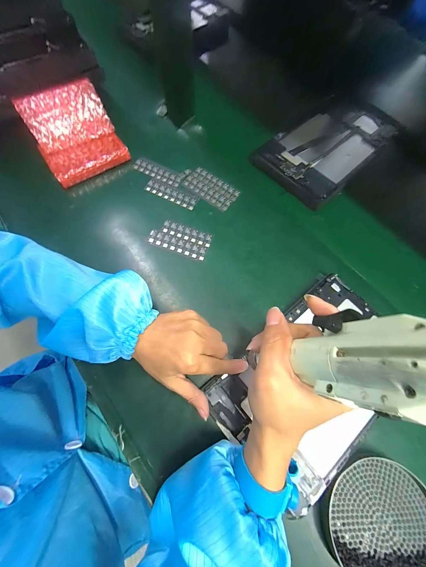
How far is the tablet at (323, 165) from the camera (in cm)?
41.5
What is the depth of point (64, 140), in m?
0.330
